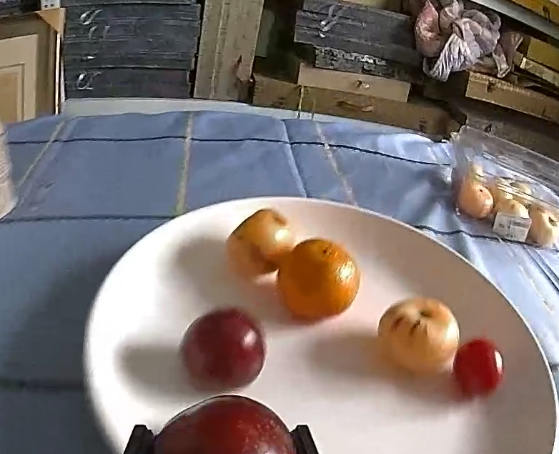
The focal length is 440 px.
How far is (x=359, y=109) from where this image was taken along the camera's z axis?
1.295 metres

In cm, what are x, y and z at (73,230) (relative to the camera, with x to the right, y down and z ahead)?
(-15.4, -0.2, 30.6)

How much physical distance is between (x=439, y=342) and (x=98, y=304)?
0.574 feet

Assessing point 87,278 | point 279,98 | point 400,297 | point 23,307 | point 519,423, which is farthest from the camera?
point 279,98

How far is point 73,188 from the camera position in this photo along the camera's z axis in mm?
361

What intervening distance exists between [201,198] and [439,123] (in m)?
1.193

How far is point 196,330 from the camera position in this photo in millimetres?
189

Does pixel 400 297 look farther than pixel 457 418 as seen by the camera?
Yes

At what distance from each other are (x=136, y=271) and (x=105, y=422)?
0.332 feet

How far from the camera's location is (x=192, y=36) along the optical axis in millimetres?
1164

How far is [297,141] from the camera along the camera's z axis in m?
0.507

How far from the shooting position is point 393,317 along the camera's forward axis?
0.741 feet

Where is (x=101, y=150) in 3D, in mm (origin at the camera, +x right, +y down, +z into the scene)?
(-181, -87, 432)

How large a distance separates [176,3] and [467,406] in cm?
121.0

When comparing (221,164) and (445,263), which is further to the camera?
(221,164)

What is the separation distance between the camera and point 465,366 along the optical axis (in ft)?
0.709

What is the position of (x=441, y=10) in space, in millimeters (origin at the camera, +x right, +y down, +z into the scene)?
(509, -693, 1190)

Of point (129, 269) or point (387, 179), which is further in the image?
point (387, 179)

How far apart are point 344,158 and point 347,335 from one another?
0.916ft

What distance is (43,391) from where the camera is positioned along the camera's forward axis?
0.615 ft

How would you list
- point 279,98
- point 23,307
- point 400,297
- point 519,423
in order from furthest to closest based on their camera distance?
point 279,98 → point 400,297 → point 23,307 → point 519,423

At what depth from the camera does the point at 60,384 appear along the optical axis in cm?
19.4

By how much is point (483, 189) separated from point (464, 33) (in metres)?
0.945
